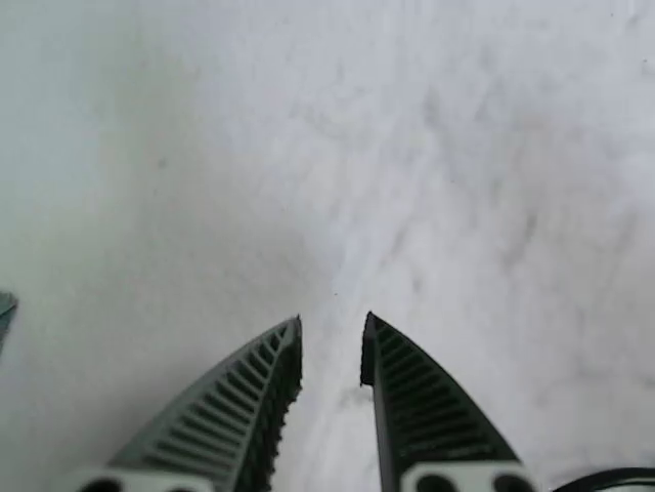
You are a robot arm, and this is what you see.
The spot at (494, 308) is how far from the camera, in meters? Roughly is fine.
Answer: 0.16 m
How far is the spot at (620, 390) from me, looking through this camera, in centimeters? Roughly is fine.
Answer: 15 cm
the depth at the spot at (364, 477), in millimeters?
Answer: 163 mm
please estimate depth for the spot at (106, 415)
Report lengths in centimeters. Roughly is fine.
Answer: 18 cm
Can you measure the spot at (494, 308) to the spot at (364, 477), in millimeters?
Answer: 75 mm
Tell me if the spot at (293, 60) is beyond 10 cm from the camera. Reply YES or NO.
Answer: YES
